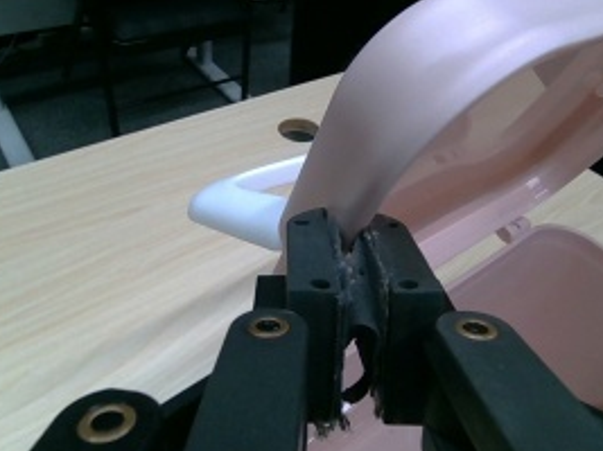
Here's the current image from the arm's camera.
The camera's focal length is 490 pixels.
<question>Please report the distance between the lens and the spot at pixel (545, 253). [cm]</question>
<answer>29.2</answer>
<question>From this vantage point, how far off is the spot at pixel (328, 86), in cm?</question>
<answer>64.9</answer>
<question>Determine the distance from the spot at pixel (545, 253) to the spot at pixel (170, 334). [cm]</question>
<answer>25.6</answer>
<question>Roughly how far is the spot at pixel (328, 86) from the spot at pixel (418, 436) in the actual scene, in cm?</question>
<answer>46.6</answer>
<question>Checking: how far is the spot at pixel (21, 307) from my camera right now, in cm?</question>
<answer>35.5</answer>
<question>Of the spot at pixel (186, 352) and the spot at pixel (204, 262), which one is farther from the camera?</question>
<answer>spot at pixel (204, 262)</answer>
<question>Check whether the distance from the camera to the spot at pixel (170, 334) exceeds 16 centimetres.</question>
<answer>yes</answer>
